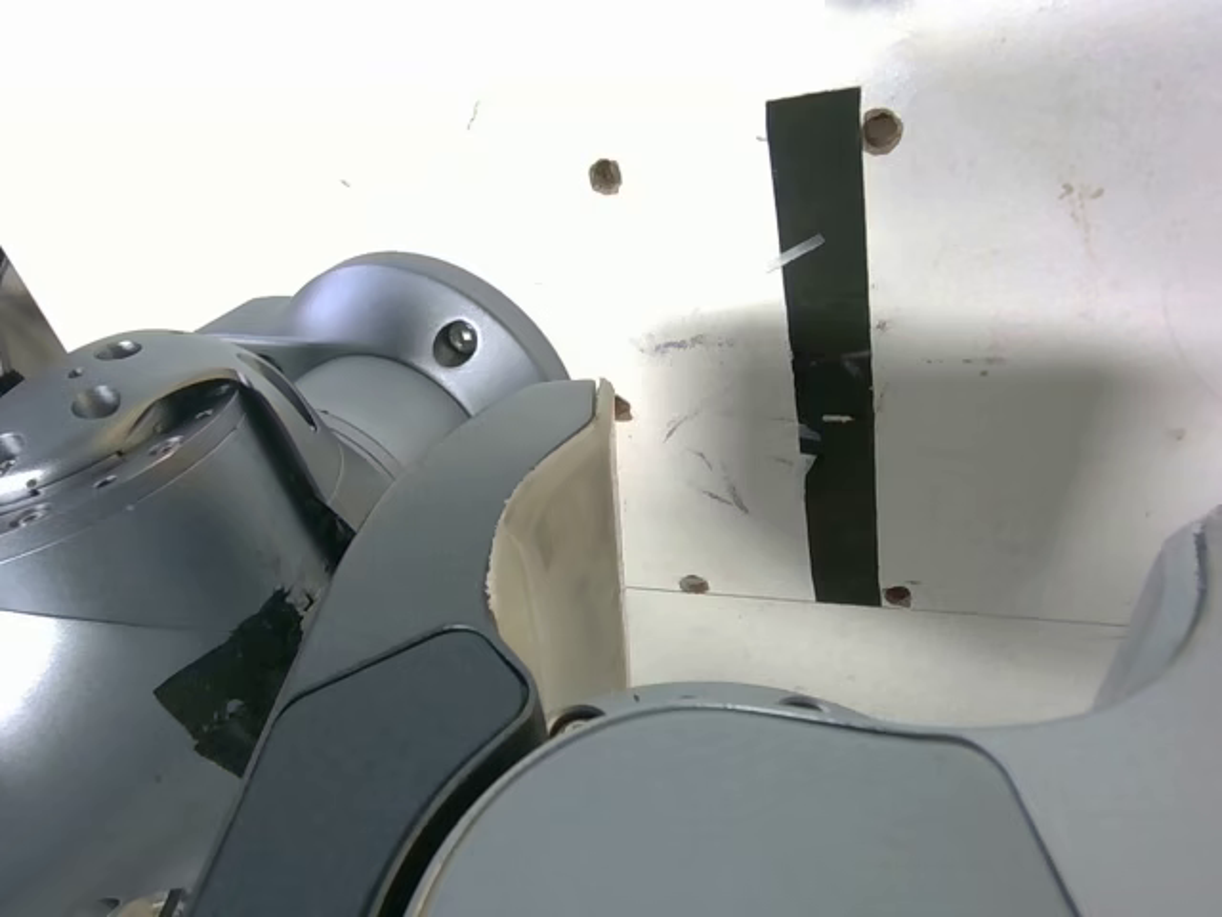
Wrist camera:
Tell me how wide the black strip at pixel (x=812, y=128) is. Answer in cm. 1.9
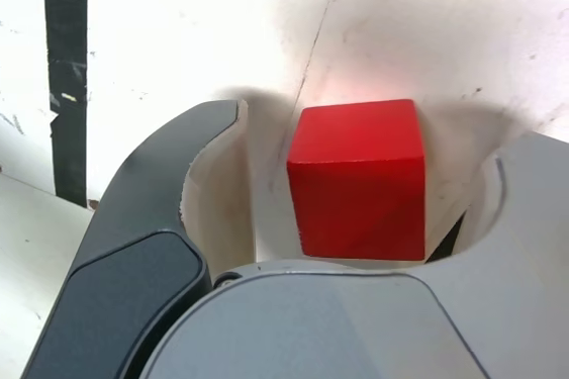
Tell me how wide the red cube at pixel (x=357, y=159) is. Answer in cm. 3.9
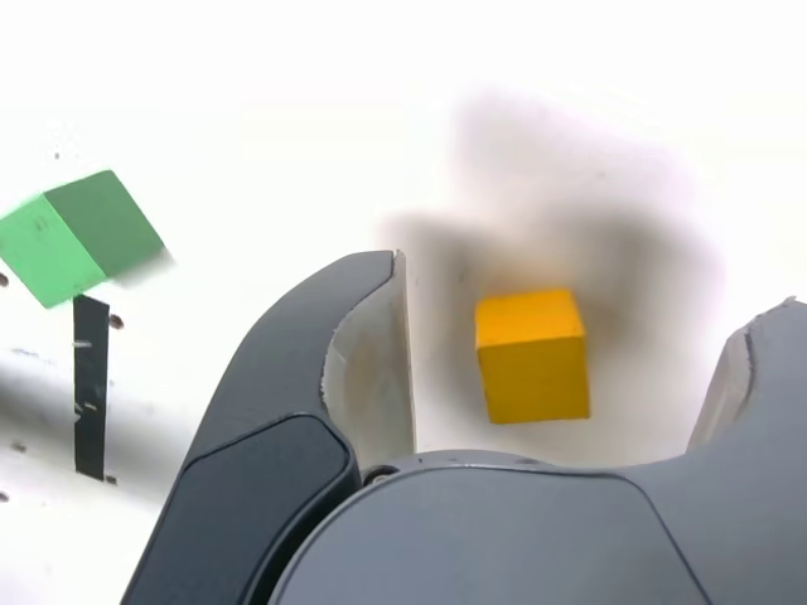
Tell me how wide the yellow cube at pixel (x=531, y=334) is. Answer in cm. 3.7
